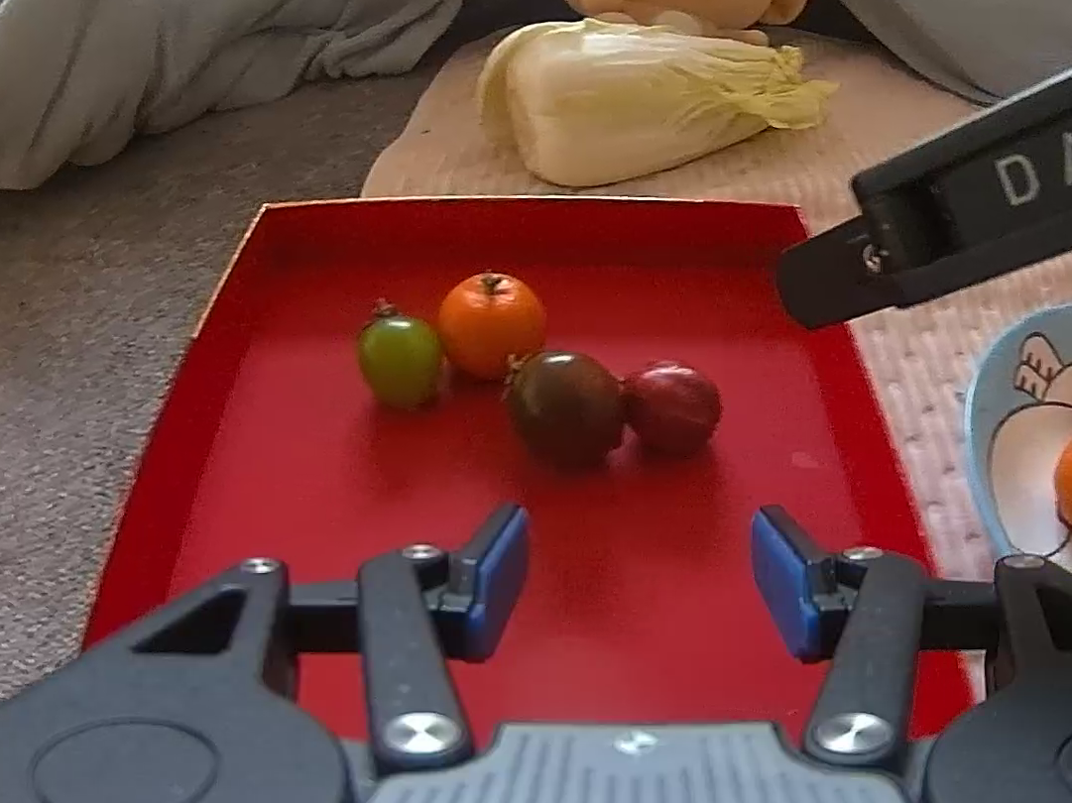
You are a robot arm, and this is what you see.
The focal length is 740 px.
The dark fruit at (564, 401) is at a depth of 22.8 cm.
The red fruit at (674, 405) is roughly 3.1 cm across.
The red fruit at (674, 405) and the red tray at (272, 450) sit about 14.5 cm from each other.
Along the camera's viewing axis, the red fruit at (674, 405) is 23.8 cm out.
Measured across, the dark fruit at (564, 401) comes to 3.7 cm.
